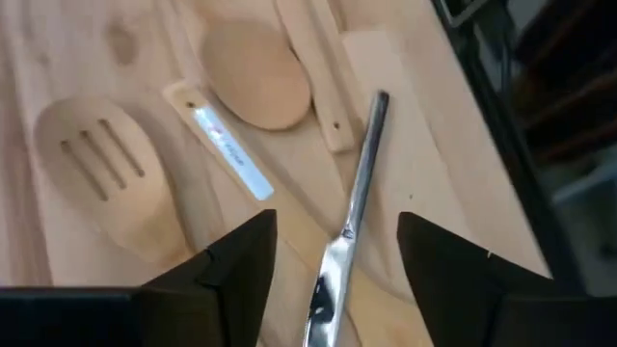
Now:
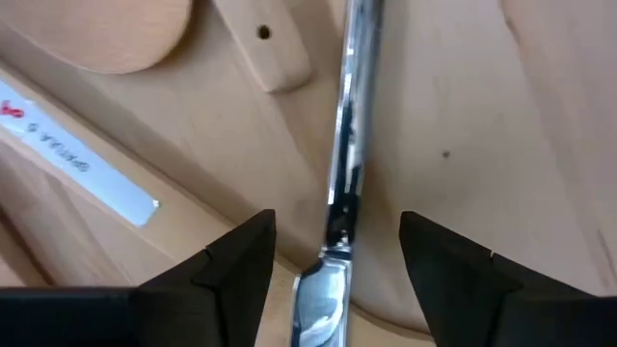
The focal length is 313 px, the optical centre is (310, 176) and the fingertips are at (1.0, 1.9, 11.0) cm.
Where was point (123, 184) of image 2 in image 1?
[259, 176]
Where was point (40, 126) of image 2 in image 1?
[227, 139]
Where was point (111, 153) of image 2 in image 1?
[257, 160]
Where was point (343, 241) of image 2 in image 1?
[351, 228]
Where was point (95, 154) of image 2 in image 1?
[249, 158]
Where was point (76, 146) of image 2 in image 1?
[241, 152]
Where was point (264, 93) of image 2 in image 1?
[330, 153]
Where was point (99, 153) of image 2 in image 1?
[251, 158]
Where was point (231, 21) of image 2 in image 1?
[323, 118]
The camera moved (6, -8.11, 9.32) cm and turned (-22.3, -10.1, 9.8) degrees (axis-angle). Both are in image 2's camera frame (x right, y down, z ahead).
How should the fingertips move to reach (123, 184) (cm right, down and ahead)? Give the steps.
Match in image 1: (259, 176)
Lens distortion: small
Corrected for the turn = (259, 176) rotated by (22.3, 10.1, -9.8) degrees = (303, 54)
Disparity in x = 303 - 123 = 180 px
Pixels from centre = 303 - 310 = -7 px
Depth = (focal length · move right - pixels from centre · move ahead) / disparity = (313 · 6 - (-7) · 9.32) / 180 = (1878 - (-65.24)) / 180 = 1943.24 / 180 = 10.8 cm
Right of the camera = (x - centre x) · depth / focal length = (123 - 310) · 10.8 / 313 = -6.5 cm
Down from the camera = (y - centre y) · depth / focal length = (184 - 176) · 10.8 / 313 = 0.3 cm
Offset = (right, down, depth) - fingertips = (-6.5, 0.3, 10.8) - (1.0, 1.9, 11.0) = (-7.5, -1.6, -0.2) cm
Between the fingers? no
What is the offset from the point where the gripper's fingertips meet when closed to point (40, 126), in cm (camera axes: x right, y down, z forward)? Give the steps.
Match in image 1: (227, 139)
Lens distortion: small
Corrected for the turn = (227, 139) rotated by (22.3, 10.1, -9.8) degrees = (261, 19)
Disparity in x = 261 - 40 = 221 px
Pixels from centre = 261 - 310 = -49 px
Depth = (focal length · move right - pixels from centre · move ahead) / disparity = (313 · 6 - (-49) · 9.32) / 221 = (1878 - (-456.68)) / 221 = 2334.68 / 221 = 10.6 cm
Right of the camera ≈ -9.3 cm
Down from the camera ≈ -1.7 cm
Offset = (right, down, depth) - fingertips = (-9.3, -1.7, 10.6) - (1.0, 1.9, 11.0) = (-10.3, -3.6, -0.4) cm
Between the fingers? no
